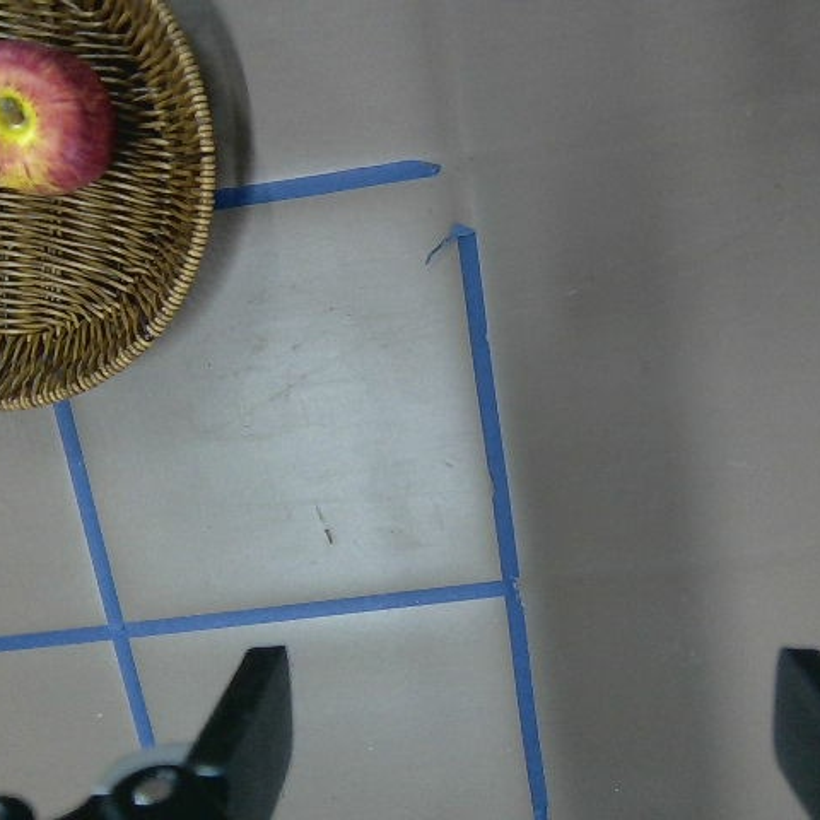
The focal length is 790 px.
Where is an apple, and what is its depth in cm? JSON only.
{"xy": [26, 110], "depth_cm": 34.0}
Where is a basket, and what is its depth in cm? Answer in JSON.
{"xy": [33, 298], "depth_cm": 41.8}
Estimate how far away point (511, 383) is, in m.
0.425
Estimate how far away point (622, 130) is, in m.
0.394
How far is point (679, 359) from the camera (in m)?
0.419
